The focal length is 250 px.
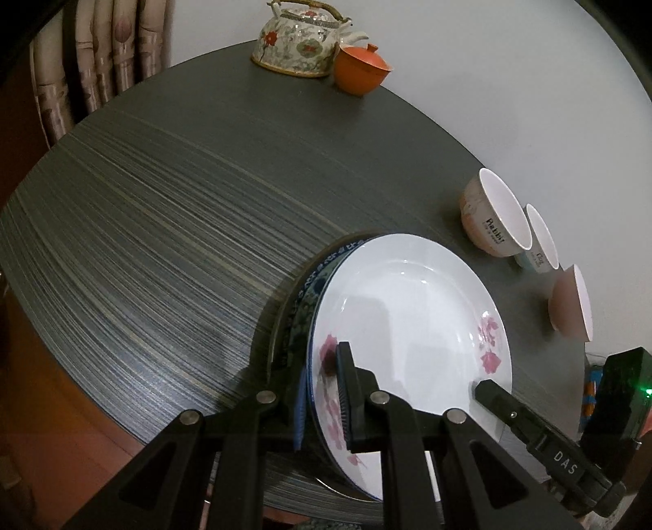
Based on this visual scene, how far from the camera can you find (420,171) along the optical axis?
267 mm

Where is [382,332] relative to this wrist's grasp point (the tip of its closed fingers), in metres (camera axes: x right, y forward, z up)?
(0.034, 0.006, 0.006)

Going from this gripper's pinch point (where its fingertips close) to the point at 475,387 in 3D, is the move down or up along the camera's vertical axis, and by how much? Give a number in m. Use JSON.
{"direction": "down", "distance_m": 0.040}

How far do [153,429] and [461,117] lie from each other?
22.03 inches

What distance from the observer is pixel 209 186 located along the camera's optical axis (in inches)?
6.35

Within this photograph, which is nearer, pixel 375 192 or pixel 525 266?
pixel 375 192

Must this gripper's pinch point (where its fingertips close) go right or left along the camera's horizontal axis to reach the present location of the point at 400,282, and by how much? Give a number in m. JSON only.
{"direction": "right", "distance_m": 0.047}

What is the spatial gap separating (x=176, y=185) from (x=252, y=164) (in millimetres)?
62

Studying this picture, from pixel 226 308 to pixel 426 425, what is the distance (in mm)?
118

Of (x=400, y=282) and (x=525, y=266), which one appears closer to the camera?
(x=400, y=282)

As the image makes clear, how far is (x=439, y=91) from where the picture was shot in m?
0.32

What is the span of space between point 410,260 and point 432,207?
133 millimetres

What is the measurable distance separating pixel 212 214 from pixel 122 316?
0.09m

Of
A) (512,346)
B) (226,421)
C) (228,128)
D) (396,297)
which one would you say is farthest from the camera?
(512,346)

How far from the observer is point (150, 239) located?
13.3 cm

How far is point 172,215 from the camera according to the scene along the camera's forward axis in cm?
14.4

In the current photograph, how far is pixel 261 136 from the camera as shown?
19.7 cm

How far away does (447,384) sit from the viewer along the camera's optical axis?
0.464 feet

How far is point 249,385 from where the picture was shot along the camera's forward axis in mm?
127

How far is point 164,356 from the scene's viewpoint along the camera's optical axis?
0.12m

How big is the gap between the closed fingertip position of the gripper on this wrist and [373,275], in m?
0.05

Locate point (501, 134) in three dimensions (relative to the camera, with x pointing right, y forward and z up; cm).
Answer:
(32.6, 31.5, 26.6)

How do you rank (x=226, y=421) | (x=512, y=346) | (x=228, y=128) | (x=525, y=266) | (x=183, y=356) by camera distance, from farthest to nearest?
(x=525, y=266), (x=512, y=346), (x=228, y=128), (x=183, y=356), (x=226, y=421)

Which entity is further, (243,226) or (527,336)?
(527,336)

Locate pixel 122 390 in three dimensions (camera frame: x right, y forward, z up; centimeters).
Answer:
(-11.0, 9.7, -6.0)

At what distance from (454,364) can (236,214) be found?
0.590ft

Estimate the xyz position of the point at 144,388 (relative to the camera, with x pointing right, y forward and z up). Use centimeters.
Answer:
(-9.7, 10.4, -5.9)
